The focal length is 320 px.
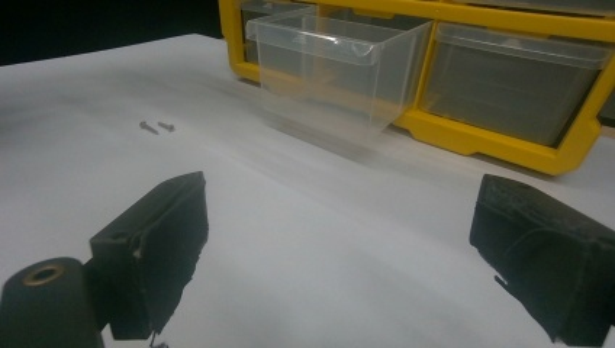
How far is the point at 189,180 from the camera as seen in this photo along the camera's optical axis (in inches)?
3.18

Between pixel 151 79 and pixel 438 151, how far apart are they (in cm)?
37.5

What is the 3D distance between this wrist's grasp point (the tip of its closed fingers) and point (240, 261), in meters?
0.10

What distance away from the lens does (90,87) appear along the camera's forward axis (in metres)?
0.40

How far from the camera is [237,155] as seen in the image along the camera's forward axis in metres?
0.28

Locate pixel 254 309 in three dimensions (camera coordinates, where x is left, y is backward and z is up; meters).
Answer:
(0.027, -0.162, -0.070)

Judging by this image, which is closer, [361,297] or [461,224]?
[361,297]

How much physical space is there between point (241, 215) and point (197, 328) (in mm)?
81

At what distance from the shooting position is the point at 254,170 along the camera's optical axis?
10.28 inches

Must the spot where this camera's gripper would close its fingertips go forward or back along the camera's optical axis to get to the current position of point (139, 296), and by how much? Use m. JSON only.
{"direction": "back", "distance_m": 0.051}

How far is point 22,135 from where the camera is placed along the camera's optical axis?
299 millimetres

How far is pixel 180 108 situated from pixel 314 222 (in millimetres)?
231

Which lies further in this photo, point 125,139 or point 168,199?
point 125,139

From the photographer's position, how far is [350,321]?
6.19 inches

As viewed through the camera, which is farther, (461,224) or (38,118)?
(38,118)

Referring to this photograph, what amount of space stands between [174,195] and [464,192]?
0.754 ft

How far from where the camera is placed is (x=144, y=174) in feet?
0.83

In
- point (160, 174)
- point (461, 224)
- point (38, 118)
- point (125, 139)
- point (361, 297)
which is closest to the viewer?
point (361, 297)

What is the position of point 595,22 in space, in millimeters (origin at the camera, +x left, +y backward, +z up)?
(-188, -205, 99)

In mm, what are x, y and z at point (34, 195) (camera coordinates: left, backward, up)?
(203, -232, -16)

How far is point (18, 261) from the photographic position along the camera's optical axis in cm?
18.5

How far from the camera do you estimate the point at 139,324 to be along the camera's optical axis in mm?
64

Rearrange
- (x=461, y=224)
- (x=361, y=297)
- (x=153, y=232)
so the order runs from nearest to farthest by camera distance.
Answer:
(x=153, y=232) → (x=361, y=297) → (x=461, y=224)

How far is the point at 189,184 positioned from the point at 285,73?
20.4 centimetres

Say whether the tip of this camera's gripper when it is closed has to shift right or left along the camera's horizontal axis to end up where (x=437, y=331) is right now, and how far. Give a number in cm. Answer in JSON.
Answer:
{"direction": "right", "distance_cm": 5.5}

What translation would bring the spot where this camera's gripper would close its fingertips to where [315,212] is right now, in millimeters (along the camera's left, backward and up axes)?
(3, -109, -21)

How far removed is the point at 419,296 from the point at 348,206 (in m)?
0.08
